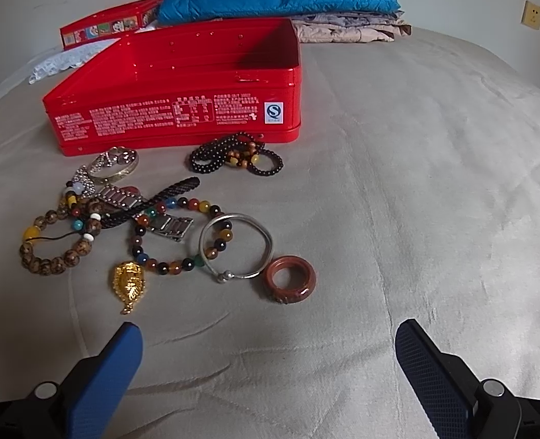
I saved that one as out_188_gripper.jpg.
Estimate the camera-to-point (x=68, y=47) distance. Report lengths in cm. 55.9 centimeters
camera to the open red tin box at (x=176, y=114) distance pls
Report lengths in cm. 24.9 centimeters
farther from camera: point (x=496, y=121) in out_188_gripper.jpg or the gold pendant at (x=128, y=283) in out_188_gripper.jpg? Point (x=496, y=121) in out_188_gripper.jpg
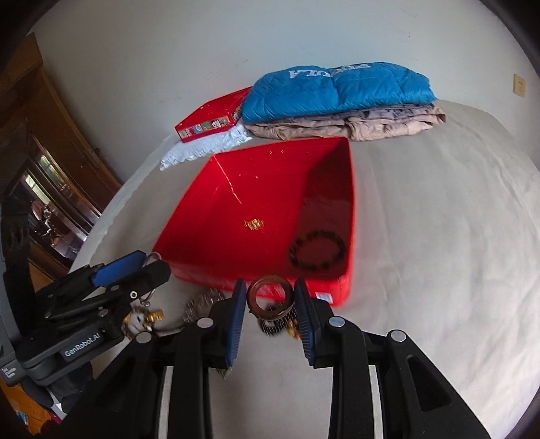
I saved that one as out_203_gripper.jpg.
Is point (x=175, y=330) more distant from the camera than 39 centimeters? No
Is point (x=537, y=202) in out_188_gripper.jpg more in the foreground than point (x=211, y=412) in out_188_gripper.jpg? No
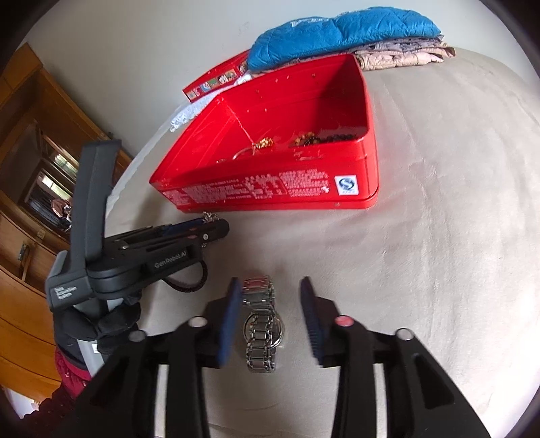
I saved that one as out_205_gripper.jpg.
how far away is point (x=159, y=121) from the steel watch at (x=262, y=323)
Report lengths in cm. 129.4 centimeters
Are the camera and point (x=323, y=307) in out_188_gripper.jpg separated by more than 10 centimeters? Yes
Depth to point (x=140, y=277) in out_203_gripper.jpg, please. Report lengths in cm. 12.2 centimeters
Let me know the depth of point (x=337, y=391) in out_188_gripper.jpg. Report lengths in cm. 13.2 centimeters
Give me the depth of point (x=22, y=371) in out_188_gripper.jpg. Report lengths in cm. 12.8 centimeters
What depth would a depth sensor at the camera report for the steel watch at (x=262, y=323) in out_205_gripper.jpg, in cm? 12.7 centimeters
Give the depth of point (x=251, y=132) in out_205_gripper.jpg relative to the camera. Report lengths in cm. 30.6 centimeters
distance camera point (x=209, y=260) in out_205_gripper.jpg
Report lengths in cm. 20.4 centimeters
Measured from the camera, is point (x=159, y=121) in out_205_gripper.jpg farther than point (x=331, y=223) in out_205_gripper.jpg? Yes
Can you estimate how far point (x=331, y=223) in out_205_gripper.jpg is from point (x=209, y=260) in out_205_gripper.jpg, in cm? 12.5 centimeters
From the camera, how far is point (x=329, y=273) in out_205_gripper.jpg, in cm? 14.4 centimeters
